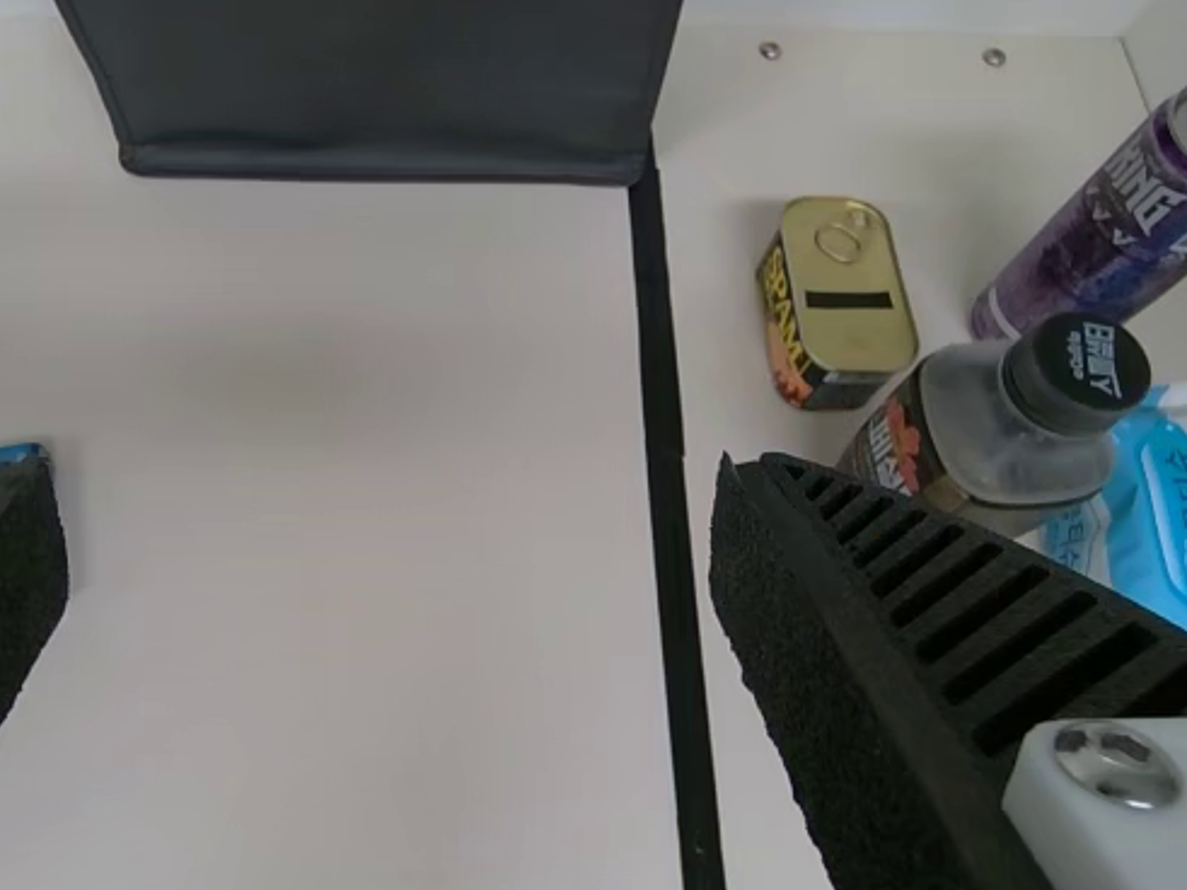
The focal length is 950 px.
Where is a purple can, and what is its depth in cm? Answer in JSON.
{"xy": [1118, 221], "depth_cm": 40.9}
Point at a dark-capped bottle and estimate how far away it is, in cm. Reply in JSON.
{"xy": [1011, 436], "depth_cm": 34.1}
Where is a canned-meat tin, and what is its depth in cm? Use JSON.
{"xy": [840, 303], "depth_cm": 46.5}
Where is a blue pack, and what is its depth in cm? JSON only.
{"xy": [1185, 523], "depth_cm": 37.4}
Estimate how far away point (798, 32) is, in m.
0.597
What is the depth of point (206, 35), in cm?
45.5
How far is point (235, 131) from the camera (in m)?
0.516
